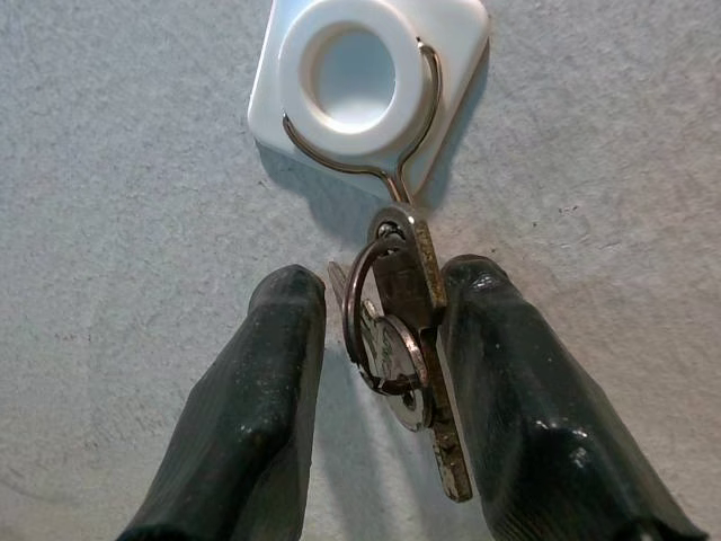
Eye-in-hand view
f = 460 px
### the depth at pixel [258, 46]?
99 mm.

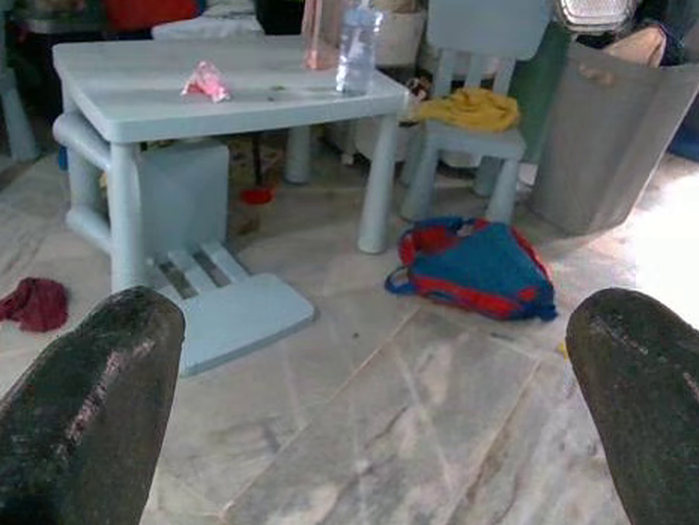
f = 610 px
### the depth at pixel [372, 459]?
1096 mm.

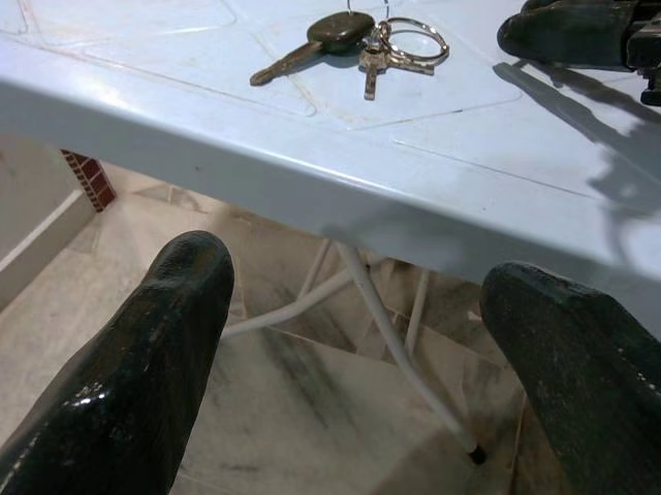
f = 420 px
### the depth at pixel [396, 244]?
183 mm.

